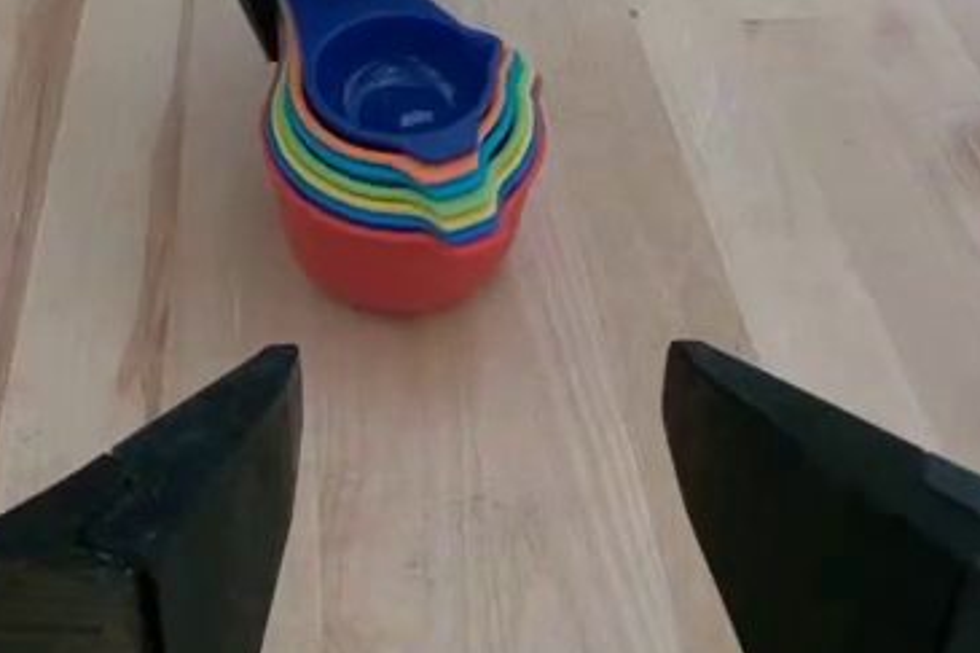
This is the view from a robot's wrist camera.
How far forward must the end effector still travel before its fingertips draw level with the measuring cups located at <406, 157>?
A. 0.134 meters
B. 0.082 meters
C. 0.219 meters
A
